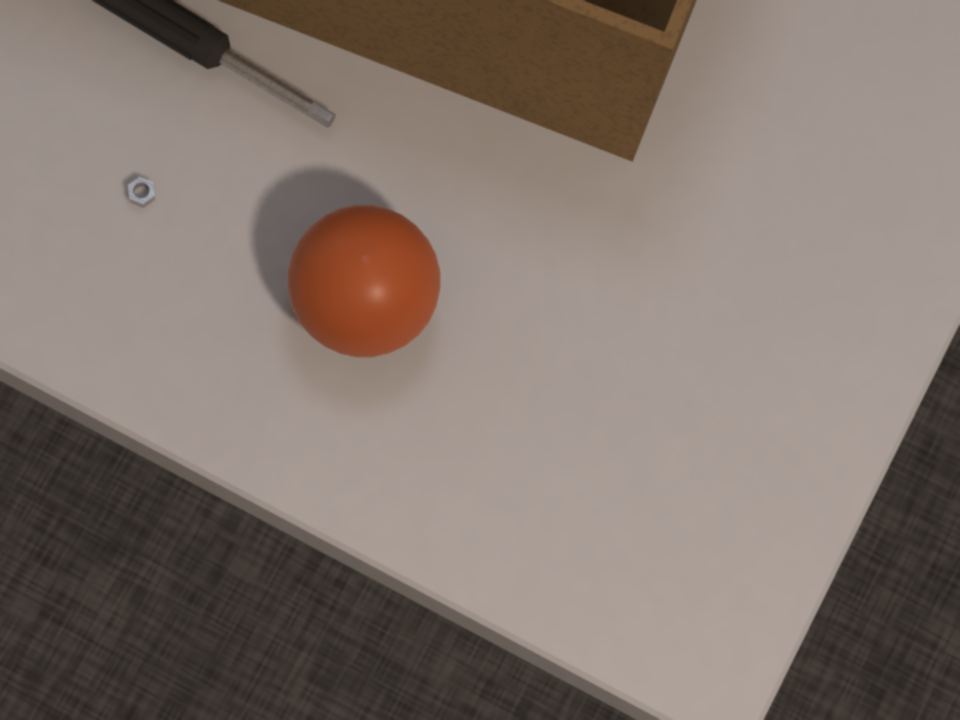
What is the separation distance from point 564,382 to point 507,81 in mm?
116

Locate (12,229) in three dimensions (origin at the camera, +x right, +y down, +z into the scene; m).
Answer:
(-0.178, -0.050, 1.009)

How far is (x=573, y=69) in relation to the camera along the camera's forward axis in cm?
96.6

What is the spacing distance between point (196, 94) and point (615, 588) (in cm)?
25.0

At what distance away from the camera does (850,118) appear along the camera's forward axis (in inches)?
40.99

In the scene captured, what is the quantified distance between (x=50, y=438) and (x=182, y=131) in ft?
2.986

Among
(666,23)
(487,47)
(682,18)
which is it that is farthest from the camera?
(666,23)

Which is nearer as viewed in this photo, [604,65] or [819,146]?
[604,65]

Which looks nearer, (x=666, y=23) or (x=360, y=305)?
(x=360, y=305)

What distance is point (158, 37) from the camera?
1.021 m

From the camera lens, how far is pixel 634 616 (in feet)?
3.235

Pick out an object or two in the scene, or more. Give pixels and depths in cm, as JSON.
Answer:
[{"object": "nut", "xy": [137, 184], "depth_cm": 101.3}]

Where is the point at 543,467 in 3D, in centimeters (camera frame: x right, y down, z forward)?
(2.4, 4.1, 99.8)

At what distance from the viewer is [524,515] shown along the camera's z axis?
993 millimetres

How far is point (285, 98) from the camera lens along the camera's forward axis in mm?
1018

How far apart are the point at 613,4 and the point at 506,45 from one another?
0.296 ft

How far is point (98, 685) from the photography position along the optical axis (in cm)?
185.8

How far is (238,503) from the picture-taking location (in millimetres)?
1007
